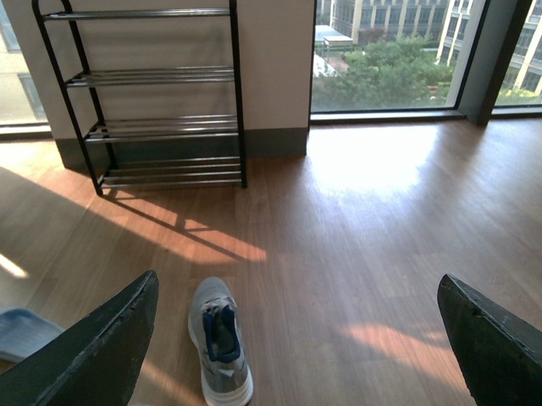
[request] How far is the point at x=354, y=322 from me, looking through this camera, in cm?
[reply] Approximately 69 centimeters
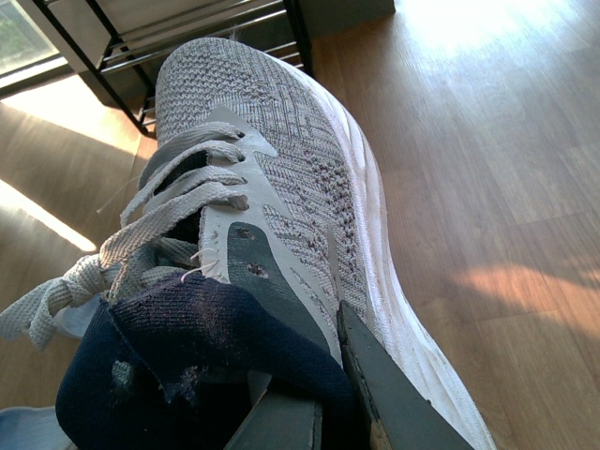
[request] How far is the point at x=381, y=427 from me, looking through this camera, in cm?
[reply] Approximately 6 centimeters
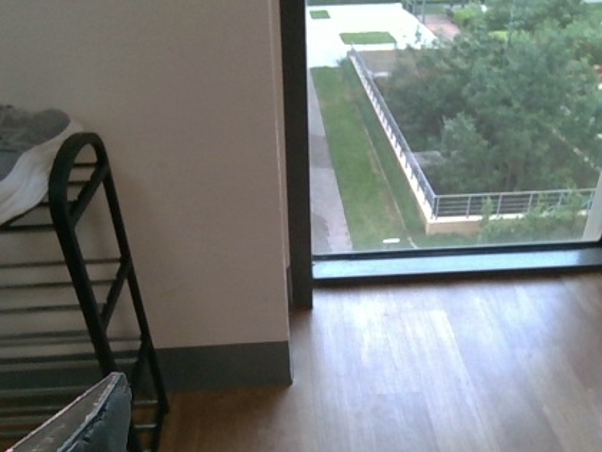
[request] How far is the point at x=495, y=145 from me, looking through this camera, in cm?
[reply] Approximately 128 centimeters
